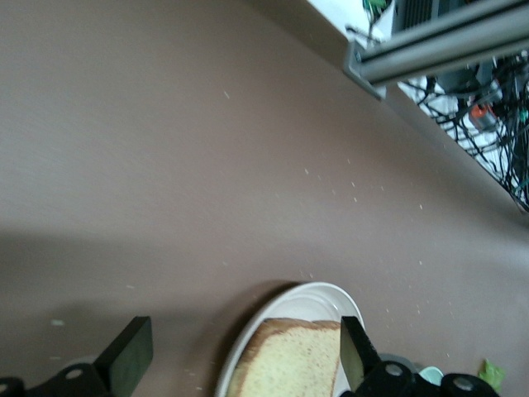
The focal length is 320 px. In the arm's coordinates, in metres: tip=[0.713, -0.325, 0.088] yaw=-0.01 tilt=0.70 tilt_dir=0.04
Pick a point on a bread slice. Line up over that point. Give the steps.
Bread slice: pixel (289, 359)
Spot straight below the gripper: (171, 282)
Gap right in the picture ~ 0.095 m
Gap up in the picture ~ -0.084 m
Picture right, in the arm's axes = (cos(yaw), sin(yaw)) = (cos(-0.01), sin(-0.01)) = (1.000, -0.010)
Picture up, in the arm's axes = (-sin(yaw), cos(yaw)) = (0.010, 1.000)
Move = gap right * picture right + gap up * picture up = 0.095 * (1.000, -0.010) + (-0.084) * (0.010, 1.000) = (0.094, -0.085) m
Goal = tip + move = (0.713, -0.325) + (0.094, -0.085) = (0.807, -0.410) m
Distance to move = sqrt(0.094**2 + (-0.085)**2) = 0.127 m
Lined up before moving (within 0.02 m)? 0.127 >= 0.02, so no
